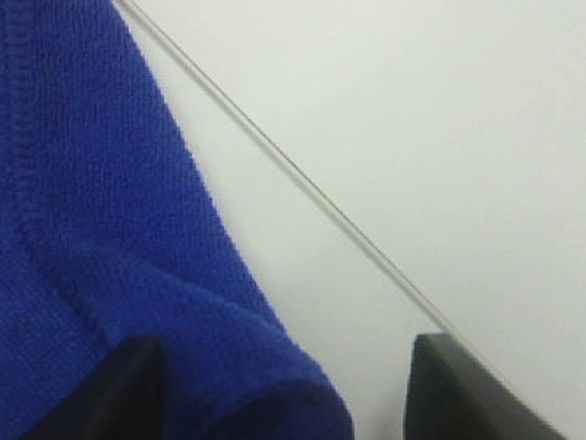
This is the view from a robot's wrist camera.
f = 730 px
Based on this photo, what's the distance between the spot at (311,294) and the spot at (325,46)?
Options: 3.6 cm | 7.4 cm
7.4 cm
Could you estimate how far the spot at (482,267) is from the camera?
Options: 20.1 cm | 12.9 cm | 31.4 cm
20.1 cm
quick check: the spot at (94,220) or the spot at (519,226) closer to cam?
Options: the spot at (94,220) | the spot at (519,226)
the spot at (94,220)
